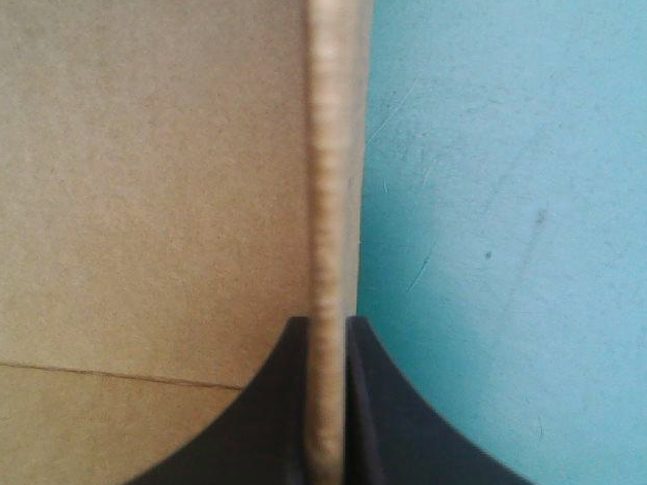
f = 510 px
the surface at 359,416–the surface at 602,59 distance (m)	0.318
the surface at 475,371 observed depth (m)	0.305
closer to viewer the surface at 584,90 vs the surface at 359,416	surface at 359,416
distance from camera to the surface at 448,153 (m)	0.325
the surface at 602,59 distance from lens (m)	0.313
